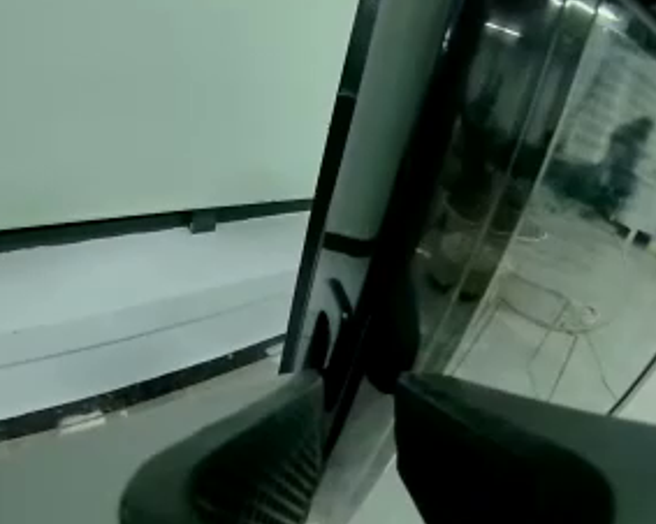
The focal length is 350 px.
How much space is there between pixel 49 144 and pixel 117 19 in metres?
0.304

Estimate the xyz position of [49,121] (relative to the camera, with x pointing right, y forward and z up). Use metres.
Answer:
(-0.597, 0.600, 0.271)

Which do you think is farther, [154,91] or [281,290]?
[281,290]

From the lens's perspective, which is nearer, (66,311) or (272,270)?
(66,311)

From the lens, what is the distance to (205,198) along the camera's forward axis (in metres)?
0.942

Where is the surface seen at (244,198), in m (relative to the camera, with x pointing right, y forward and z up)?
(-0.251, 1.024, 0.187)

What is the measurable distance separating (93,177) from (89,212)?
92mm

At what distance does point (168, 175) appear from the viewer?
839 millimetres

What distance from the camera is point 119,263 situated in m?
0.874

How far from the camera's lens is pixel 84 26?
0.531 m

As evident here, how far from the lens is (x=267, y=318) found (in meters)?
1.094

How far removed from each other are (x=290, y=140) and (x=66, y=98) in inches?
23.79

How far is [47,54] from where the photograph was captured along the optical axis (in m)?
0.521

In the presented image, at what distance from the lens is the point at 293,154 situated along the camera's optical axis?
1038mm

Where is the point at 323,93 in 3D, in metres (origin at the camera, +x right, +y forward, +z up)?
(-0.019, 0.971, 0.503)

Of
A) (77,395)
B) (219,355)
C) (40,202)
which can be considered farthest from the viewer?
(219,355)

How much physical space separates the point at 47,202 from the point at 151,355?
460mm

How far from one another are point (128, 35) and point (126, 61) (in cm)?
5.5

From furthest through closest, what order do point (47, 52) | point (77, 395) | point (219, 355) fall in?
point (219, 355) → point (77, 395) → point (47, 52)

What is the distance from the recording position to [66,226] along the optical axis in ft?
2.790

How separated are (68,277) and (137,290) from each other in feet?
0.602

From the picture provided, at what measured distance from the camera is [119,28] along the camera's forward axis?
1.881 ft

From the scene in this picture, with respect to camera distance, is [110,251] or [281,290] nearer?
[110,251]
